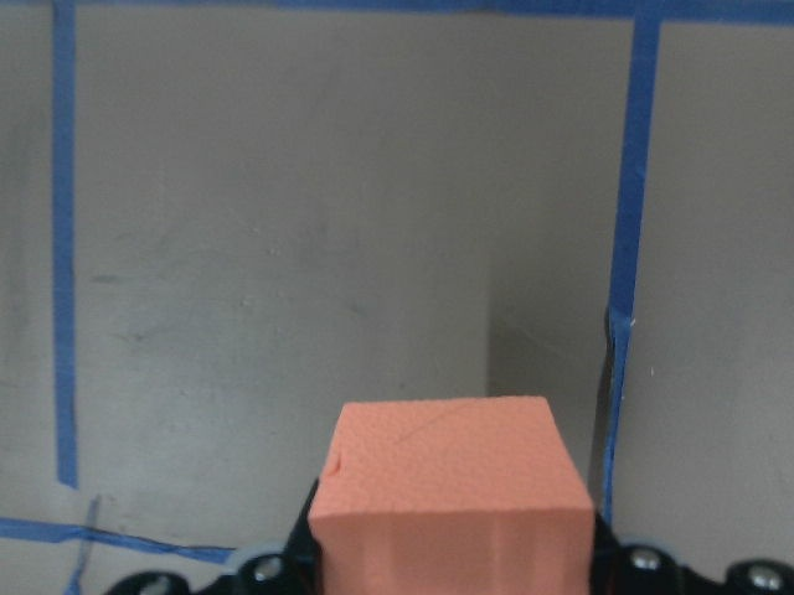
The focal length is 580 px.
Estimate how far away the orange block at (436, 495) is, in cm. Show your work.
True size ≈ 5.6 cm
Edge pixels: (315, 495), (587, 495)
Apparent size = 587 - 315 = 272 px
Distance from the camera = focal length × true size / apparent size = 580 × 5.6 / 272 = 11.9 cm
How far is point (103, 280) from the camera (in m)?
0.25
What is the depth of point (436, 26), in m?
0.23
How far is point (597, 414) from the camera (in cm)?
23.7
